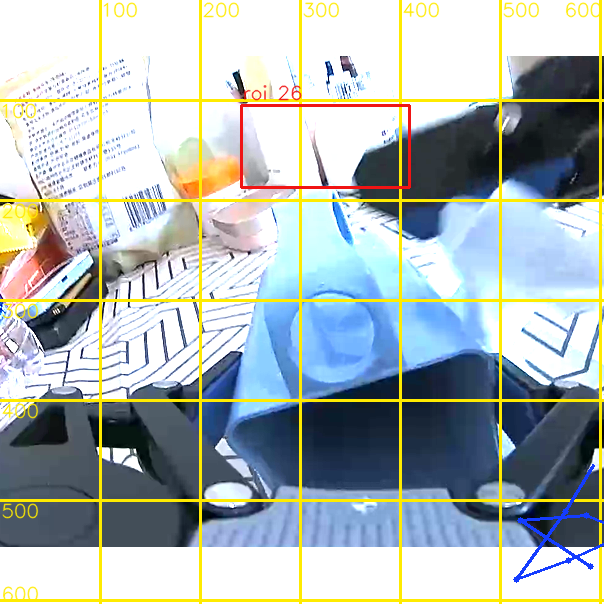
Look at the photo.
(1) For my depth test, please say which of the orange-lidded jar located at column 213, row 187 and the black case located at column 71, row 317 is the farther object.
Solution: The orange-lidded jar
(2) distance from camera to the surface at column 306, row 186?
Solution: Approximately 40.7 cm
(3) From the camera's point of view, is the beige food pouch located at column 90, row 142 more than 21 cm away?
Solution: Yes
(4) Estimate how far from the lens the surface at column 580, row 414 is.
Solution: Approximately 7.6 cm
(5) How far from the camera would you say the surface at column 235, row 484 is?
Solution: Approximately 6.8 cm
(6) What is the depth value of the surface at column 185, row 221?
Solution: Approximately 42.5 cm
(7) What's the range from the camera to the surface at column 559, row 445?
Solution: Approximately 6.8 cm
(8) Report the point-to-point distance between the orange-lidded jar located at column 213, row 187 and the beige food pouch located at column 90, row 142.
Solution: Approximately 12.4 cm
